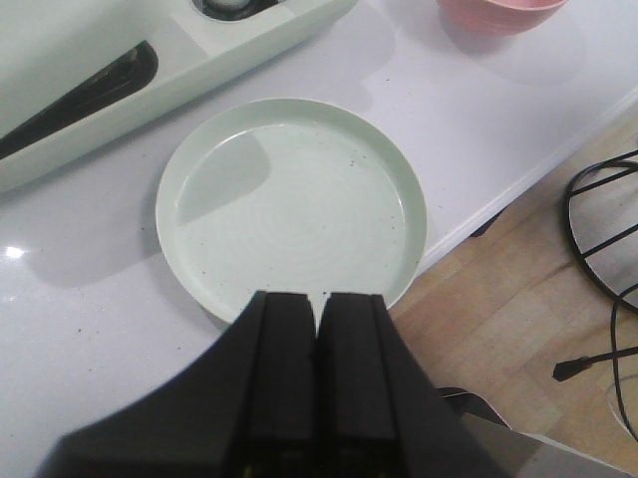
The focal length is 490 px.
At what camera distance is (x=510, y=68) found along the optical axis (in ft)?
1.490

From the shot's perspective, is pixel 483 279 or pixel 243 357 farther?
pixel 483 279

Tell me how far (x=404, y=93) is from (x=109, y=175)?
0.247m

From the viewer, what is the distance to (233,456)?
66 millimetres

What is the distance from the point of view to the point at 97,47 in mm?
268

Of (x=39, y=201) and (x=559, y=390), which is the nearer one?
(x=39, y=201)

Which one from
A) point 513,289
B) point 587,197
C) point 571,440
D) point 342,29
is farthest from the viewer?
point 587,197

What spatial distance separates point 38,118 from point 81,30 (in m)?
0.068

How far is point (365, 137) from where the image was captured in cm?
37.9

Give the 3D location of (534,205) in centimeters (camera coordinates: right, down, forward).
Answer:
(58.6, -3.1, 134.1)

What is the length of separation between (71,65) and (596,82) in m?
0.441

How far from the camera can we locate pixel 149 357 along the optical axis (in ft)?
0.975

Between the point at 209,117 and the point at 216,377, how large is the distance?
33.0cm

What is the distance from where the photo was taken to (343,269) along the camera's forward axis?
0.335 meters

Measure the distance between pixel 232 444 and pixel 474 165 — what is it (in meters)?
0.366

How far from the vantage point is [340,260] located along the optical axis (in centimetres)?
33.8

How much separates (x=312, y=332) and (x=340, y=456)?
0.032 m

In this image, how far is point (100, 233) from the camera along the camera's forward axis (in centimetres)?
32.8

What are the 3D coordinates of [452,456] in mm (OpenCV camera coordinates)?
(18, 32, 67)

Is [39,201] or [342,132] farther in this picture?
[342,132]

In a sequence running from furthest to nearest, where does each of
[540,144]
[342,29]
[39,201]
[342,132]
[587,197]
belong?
1. [587,197]
2. [342,29]
3. [540,144]
4. [342,132]
5. [39,201]

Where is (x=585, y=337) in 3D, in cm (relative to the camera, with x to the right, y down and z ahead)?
(64.1, 29.0, 118.9)

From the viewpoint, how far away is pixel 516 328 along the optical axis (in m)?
1.177
